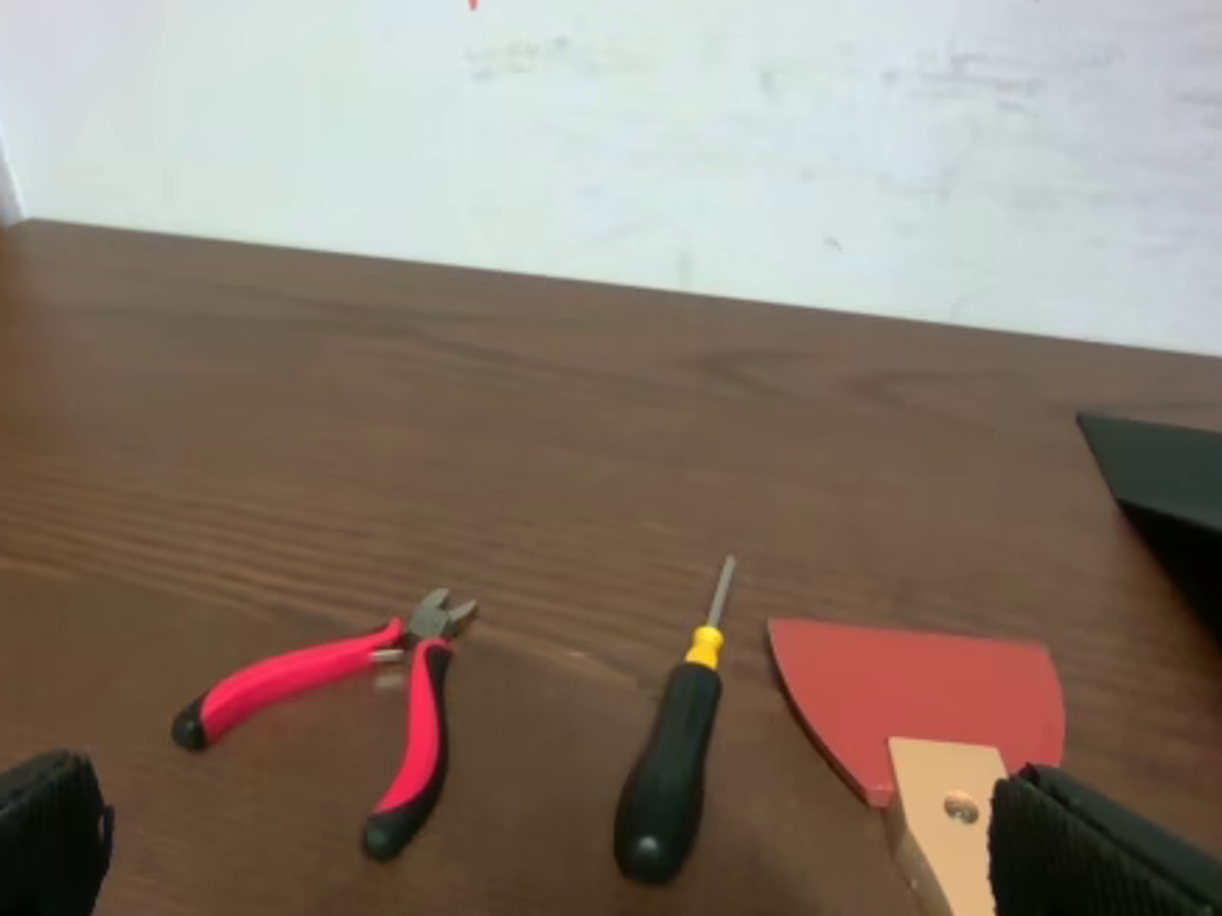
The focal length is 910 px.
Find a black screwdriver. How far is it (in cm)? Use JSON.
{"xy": [662, 796], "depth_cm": 26.3}
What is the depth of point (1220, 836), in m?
0.274
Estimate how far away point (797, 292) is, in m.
0.581
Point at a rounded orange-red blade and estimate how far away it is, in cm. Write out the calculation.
Position in the image: (878, 684)
Endpoints: (797, 709), (1062, 734)
Size in the image = sqrt((1062 - 797)**2 + (734 - 709)**2) = 266 px
Real size ~ 8.3 cm
Depth = focal length * real size / size in the image = 910 * 8.3 / 266 = 28.4 cm
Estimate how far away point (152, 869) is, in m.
0.256
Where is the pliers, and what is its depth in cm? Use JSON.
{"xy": [306, 668], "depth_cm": 30.9}
